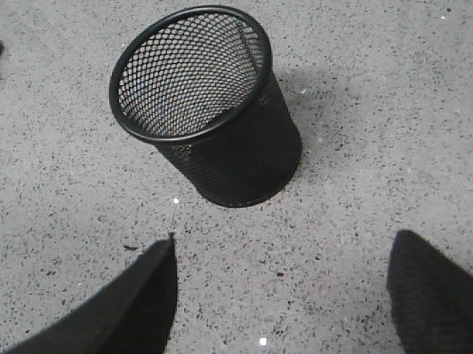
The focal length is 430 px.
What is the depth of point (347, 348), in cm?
22.9
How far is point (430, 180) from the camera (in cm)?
26.2
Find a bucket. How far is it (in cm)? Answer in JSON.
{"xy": [210, 110], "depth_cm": 31.2}
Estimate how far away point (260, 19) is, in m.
0.363
